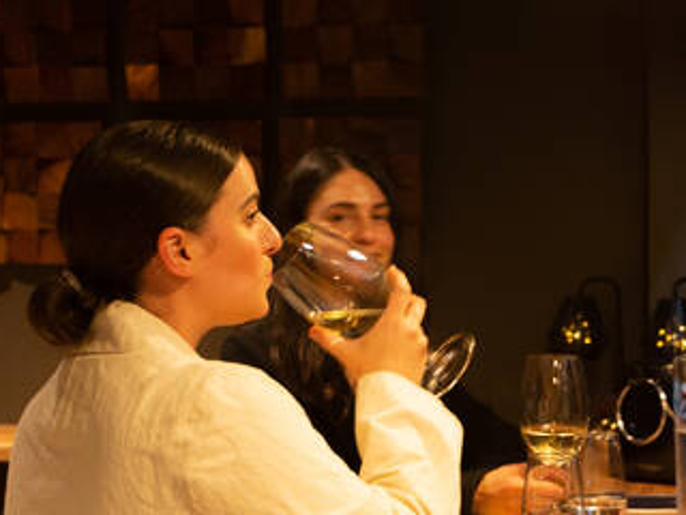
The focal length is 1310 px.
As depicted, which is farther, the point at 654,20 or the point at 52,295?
the point at 654,20

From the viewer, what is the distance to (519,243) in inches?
133

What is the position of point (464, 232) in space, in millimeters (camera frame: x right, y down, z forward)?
(316, -64, 3398)

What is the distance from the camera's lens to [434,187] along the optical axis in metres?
3.40

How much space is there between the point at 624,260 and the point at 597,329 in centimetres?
22

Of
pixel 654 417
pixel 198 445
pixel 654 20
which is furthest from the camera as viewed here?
pixel 654 20

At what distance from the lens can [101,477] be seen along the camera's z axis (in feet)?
4.37

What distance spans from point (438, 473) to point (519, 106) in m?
2.09

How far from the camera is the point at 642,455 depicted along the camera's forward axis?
249 centimetres

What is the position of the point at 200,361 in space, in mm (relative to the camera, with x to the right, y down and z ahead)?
(-149, 109, 1374)

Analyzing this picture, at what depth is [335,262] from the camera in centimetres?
168

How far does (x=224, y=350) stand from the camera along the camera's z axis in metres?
2.68

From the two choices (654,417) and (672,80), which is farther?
(672,80)

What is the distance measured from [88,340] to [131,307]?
0.06 metres

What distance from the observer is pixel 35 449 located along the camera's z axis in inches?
56.0

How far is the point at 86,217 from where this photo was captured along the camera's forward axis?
1.48 meters

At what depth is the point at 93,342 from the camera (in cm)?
142

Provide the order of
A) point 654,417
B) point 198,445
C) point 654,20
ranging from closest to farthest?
1. point 198,445
2. point 654,417
3. point 654,20

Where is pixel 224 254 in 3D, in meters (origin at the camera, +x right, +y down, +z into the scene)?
(-0.14, 0.00, 1.50)

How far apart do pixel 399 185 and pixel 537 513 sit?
179cm

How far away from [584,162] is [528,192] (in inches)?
6.4

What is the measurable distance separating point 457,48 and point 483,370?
32.9 inches

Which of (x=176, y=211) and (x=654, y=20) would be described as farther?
(x=654, y=20)
